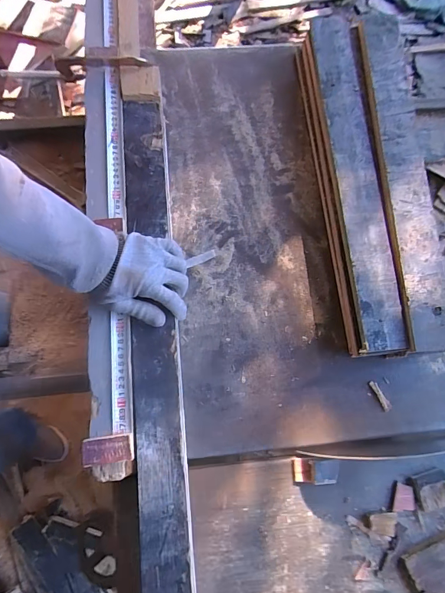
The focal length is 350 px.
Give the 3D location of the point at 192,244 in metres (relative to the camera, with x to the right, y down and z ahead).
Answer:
(-0.050, -0.086, 0.571)

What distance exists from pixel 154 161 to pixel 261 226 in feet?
0.649

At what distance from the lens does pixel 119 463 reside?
44.7 centimetres

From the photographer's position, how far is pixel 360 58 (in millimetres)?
578

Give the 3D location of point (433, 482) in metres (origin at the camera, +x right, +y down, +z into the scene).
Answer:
(0.304, 0.268, 0.499)

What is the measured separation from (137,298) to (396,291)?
366mm

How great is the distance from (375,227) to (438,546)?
18.11 inches

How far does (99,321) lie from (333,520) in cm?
43.8

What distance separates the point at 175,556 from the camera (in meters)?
0.430

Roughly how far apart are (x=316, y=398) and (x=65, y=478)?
0.985m

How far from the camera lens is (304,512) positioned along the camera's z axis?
0.497m

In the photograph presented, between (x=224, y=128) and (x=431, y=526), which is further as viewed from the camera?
(x=224, y=128)

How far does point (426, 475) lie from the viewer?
50.1cm

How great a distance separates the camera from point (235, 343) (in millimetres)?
540

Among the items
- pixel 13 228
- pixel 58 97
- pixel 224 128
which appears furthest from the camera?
pixel 58 97

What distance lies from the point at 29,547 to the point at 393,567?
1.074 m

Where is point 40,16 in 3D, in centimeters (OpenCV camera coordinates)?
(-69.6, -107.2, 132.5)

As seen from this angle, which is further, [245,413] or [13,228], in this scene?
[245,413]

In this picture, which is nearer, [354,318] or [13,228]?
[13,228]

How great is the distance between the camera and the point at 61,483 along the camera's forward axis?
1.122 meters

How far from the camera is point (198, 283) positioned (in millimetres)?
559

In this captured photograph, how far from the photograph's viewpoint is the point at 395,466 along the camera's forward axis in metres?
0.511

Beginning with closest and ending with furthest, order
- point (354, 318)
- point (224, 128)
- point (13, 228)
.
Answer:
point (13, 228)
point (354, 318)
point (224, 128)
